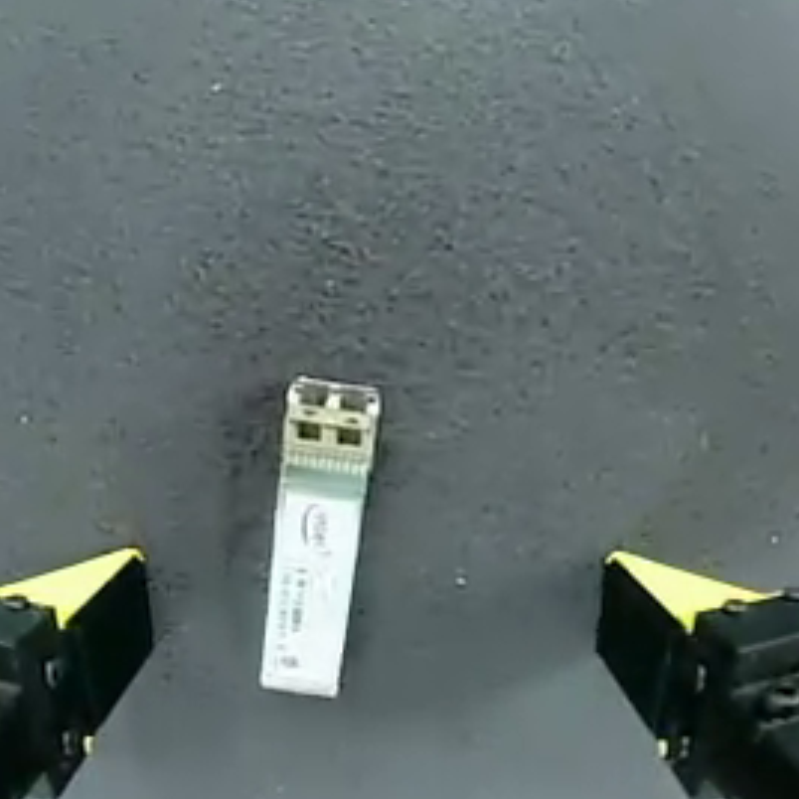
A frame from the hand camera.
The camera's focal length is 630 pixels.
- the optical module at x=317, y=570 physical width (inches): 0.5
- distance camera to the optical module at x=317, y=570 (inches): 3.7
